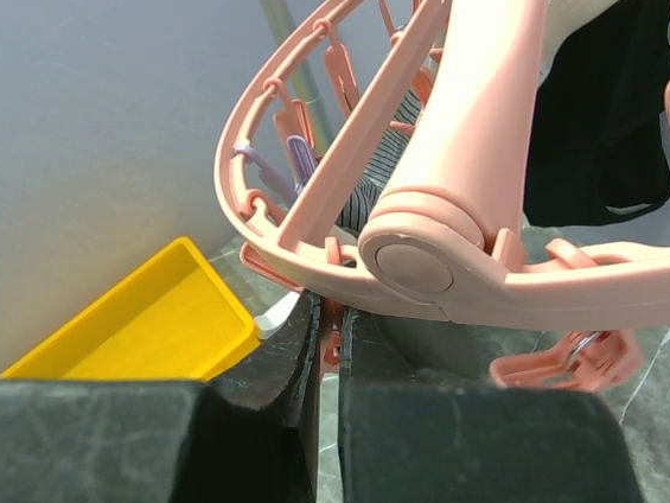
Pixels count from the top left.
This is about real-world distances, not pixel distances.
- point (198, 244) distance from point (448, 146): 27.3 inches
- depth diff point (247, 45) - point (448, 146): 21.3 inches
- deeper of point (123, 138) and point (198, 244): Point (198, 244)
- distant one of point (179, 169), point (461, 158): Point (179, 169)
